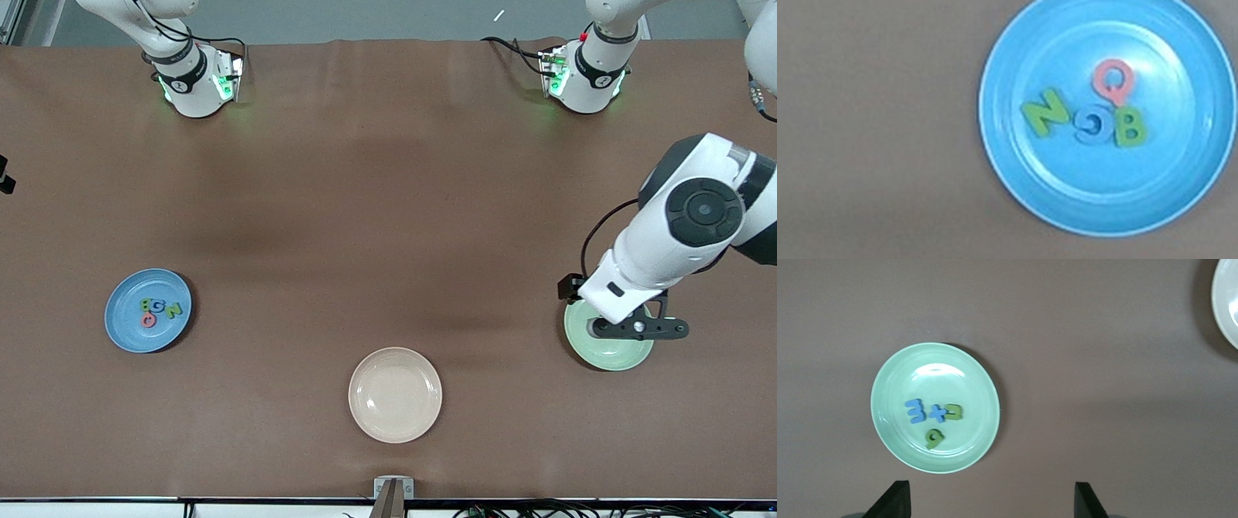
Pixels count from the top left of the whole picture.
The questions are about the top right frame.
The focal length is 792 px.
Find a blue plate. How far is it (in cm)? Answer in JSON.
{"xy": [1168, 190], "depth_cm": 62.1}
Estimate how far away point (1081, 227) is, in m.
0.62
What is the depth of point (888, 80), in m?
0.63
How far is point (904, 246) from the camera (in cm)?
63.9
